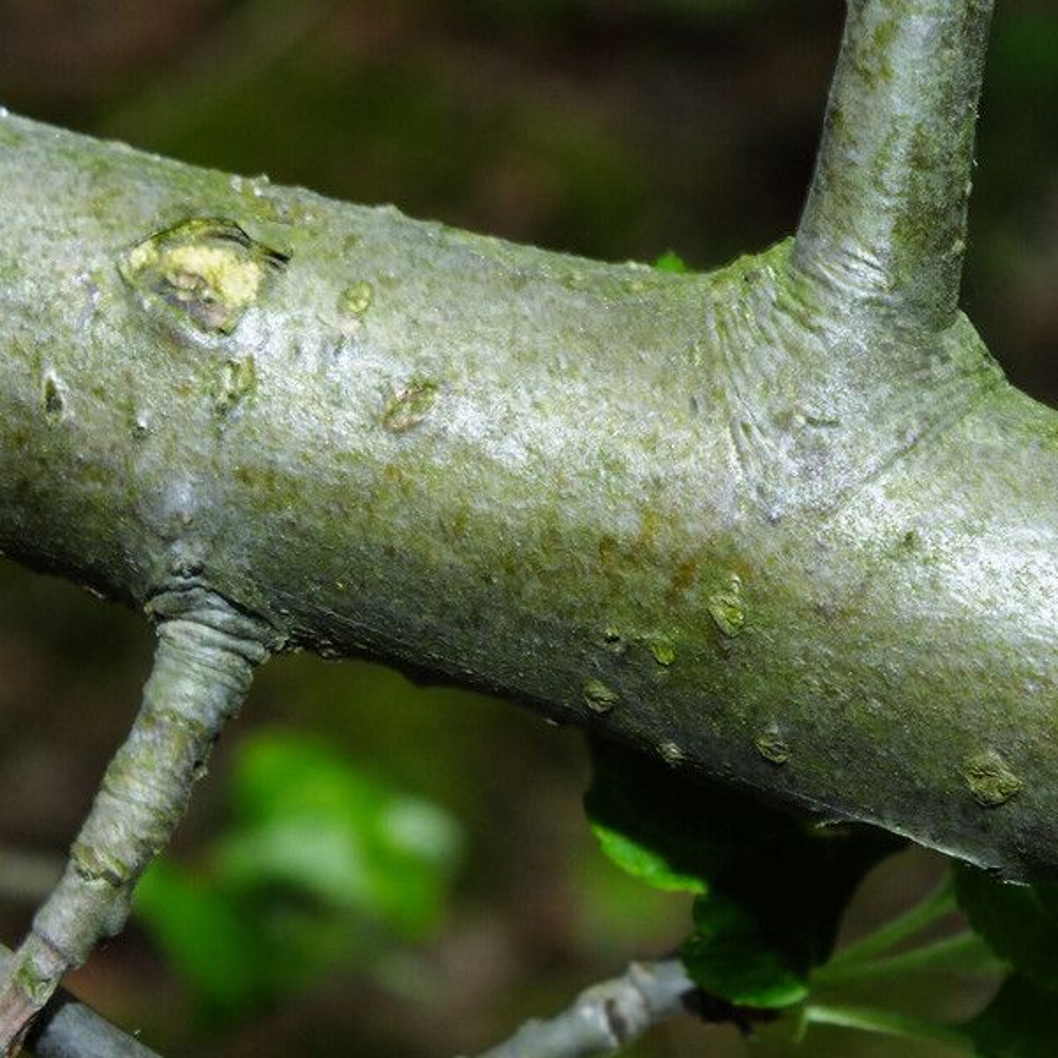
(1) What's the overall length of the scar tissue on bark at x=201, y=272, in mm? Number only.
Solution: 14
